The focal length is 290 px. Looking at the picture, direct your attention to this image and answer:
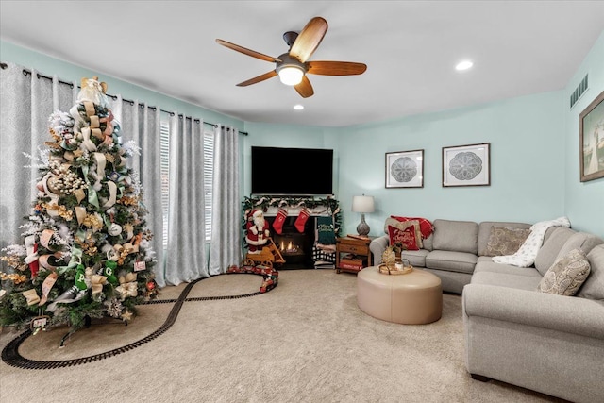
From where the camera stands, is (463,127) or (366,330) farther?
(463,127)

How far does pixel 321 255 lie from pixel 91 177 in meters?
3.39

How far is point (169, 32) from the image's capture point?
2381 millimetres

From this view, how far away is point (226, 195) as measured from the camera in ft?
15.1

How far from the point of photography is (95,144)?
94.7 inches

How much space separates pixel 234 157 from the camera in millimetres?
4766

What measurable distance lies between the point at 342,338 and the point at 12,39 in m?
3.78

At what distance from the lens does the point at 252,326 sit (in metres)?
2.61

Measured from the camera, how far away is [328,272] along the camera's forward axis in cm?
457

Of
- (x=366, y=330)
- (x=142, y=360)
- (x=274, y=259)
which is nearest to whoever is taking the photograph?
(x=142, y=360)

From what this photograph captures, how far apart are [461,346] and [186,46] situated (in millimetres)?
3395

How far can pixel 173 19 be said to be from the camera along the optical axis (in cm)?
221

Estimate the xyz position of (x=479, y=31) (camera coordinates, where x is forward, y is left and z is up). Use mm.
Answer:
(2332, -1429, 1365)

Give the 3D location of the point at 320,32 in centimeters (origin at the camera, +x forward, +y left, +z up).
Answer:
(191, -12, 111)

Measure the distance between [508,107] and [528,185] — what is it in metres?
1.08

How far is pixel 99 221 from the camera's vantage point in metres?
2.35

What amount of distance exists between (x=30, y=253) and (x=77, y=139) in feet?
3.09

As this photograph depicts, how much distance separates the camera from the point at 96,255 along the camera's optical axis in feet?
7.75

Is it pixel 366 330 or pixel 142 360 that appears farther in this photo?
pixel 366 330

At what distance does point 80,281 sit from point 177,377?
1.08 meters

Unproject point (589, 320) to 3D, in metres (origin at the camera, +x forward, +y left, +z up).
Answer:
(1.49, -1.47, -0.61)

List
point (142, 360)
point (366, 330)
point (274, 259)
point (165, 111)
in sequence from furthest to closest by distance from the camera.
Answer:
point (274, 259) > point (165, 111) > point (366, 330) > point (142, 360)

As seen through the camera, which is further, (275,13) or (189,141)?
(189,141)
